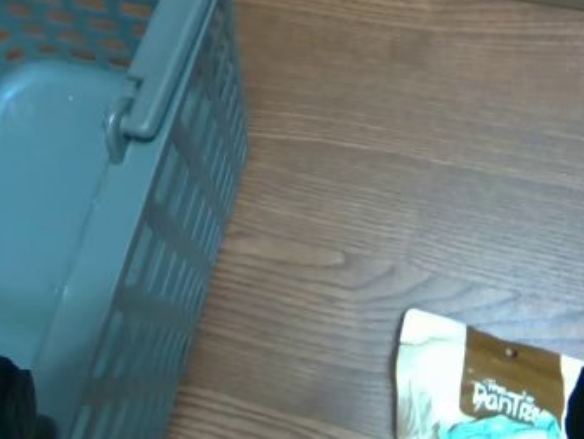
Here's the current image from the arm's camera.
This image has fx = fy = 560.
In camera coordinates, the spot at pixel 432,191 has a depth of 44.4 cm.
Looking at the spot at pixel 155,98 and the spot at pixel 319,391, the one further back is the spot at pixel 319,391.
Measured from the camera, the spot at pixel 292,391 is 41.3 cm away.
